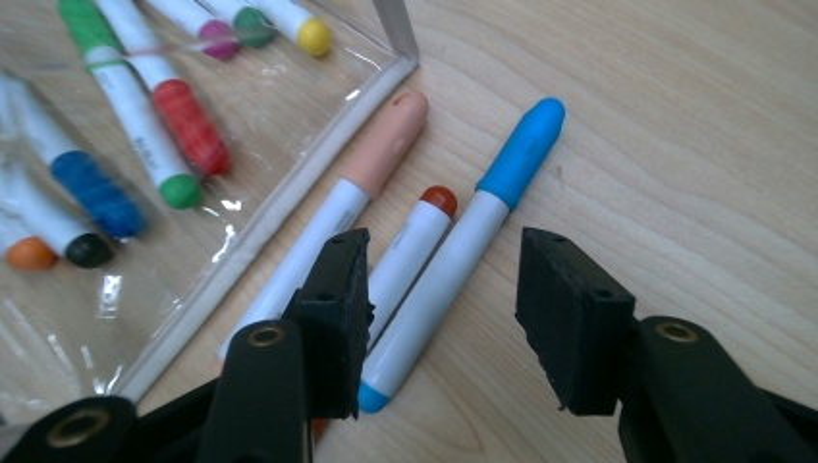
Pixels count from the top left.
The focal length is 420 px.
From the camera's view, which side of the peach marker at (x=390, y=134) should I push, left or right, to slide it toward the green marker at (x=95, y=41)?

right

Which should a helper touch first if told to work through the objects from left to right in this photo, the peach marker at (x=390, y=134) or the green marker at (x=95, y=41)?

the green marker

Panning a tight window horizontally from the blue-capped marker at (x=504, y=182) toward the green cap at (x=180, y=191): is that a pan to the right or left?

left

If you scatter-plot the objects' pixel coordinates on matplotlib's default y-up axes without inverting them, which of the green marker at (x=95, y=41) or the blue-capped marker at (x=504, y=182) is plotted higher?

the blue-capped marker

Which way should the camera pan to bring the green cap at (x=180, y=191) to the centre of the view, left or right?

left

